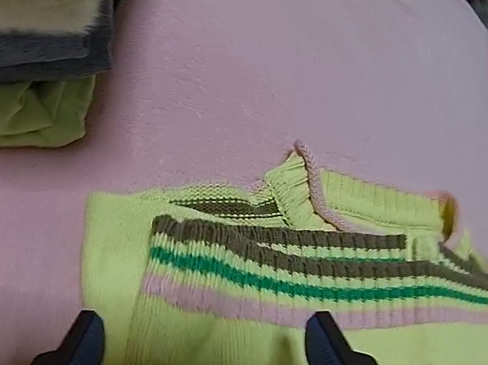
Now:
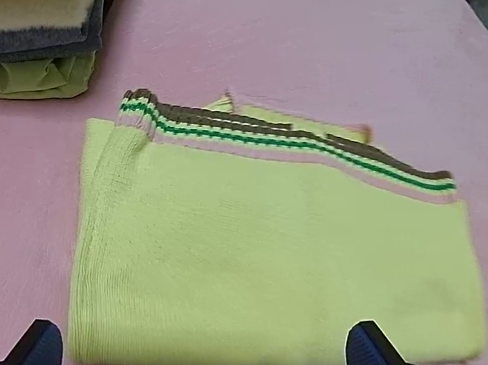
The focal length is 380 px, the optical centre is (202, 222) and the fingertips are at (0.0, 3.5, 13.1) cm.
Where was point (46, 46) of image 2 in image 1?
[21, 63]
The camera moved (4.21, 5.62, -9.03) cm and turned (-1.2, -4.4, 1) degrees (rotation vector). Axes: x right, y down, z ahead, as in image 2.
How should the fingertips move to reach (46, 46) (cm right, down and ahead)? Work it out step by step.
Same point in image 1: (21, 63)
Lens distortion: too large to triangulate
Estimated depth ~ 21.4 cm
Right of the camera ~ -10.2 cm
Down from the camera ~ -11.6 cm
From the fingertips = (right, down, depth) - fingertips = (-10.2, -11.6, 21.4) - (0.0, 3.5, 13.1) = (-10.2, -15.1, 8.3) cm
Would the fingertips close on that exact spot? no
